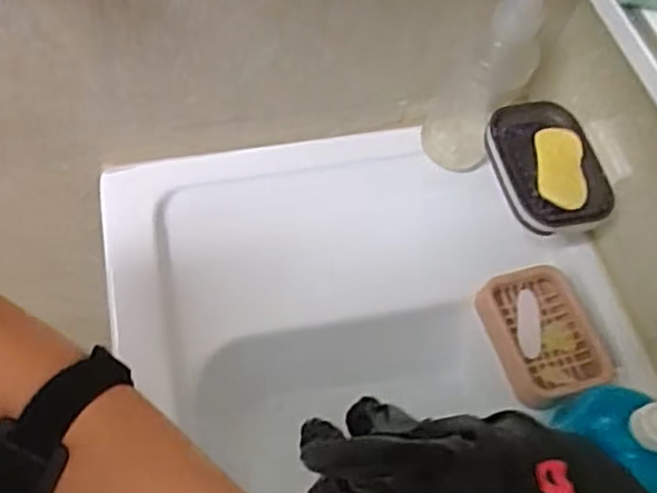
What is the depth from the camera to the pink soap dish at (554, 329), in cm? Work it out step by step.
Edge pixels: (514, 271), (572, 396)
Physical span across the view ≈ 13.0 cm
Span in the image = √((572 - 514)² + (396 - 271)²) = 138 px
Focal length ≈ 710 px
Depth = focal length × physical span / span in the image = 710 × 13.0 / 138 = 66.9 cm
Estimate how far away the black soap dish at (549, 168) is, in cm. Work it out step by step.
Edge pixels: (515, 103), (577, 233)
Physical span across the view ≈ 13.5 cm
Span in the image = √((577 - 515)² + (233 - 103)²) = 144 px
Depth = focal length × physical span / span in the image = 710 × 13.5 / 144 = 66.6 cm
